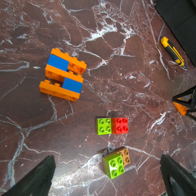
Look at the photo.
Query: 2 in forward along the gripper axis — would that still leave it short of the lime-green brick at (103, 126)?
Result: Yes.
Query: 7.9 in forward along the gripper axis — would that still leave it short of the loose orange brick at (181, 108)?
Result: Yes.
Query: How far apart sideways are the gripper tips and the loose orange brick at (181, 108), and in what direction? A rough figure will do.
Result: I'd say 10 in to the right.
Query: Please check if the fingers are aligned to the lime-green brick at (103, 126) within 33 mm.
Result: No.
